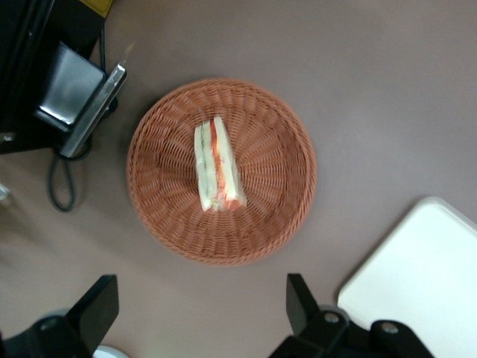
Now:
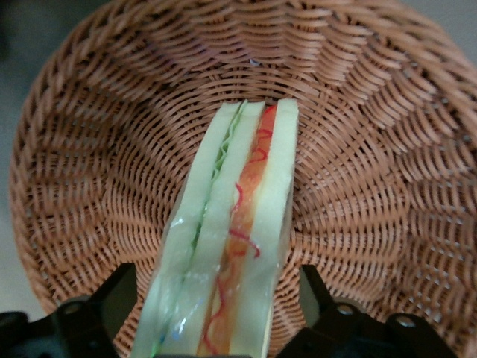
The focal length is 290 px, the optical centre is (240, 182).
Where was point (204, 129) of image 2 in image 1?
[192, 140]
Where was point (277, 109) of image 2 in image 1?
[214, 121]
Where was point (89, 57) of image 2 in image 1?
[146, 130]
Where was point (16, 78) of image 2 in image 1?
[105, 154]
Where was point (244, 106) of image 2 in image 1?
[203, 125]
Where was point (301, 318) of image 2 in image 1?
on the gripper
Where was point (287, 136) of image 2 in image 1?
[220, 128]
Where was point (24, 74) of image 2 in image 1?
[108, 151]
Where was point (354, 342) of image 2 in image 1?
on the gripper
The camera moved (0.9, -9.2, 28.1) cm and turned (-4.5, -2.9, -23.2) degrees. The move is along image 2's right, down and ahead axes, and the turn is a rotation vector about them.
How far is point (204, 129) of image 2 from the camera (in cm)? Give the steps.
Same point in image 1: (192, 140)
Lens distortion: small
With the camera's turn undone = (192, 140) rotated by (4.5, 2.9, 23.2) degrees = (231, 104)
Parallax in x = 231 - 204 = 27 px
Pixels from centre = 231 - 240 = -9 px
Depth = (focal length * move right - pixels from centre * move ahead) / parallax = (290 * 0.9 - (-9) * 28.1) / 27 = (261 - (-252.9)) / 27 = 513.9 / 27 = 19.0 cm
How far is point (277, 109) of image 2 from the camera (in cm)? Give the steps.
Same point in image 1: (214, 121)
Lens distortion: small
With the camera's turn undone = (214, 121) rotated by (4.5, 2.9, 23.2) degrees = (259, 95)
Parallax in x = 259 - 277 = -18 px
Pixels from centre = 259 - 240 = 19 px
Depth = (focal length * move right - pixels from centre * move ahead) / parallax = (290 * 0.9 - 19 * 28.1) / (-18) = (261 - 533.9) / (-18) = -272.9 / (-18) = 15.2 cm
